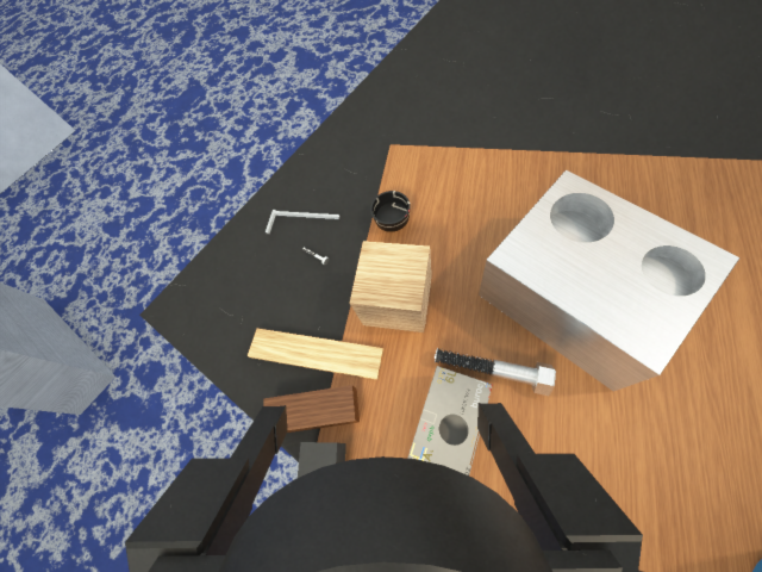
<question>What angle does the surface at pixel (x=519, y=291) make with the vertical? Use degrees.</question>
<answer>0</answer>
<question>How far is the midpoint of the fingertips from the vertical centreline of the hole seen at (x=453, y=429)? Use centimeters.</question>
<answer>3.4</answer>
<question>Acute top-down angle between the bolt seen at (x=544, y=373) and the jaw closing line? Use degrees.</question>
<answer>16</answer>
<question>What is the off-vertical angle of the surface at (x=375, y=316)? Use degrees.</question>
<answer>0</answer>
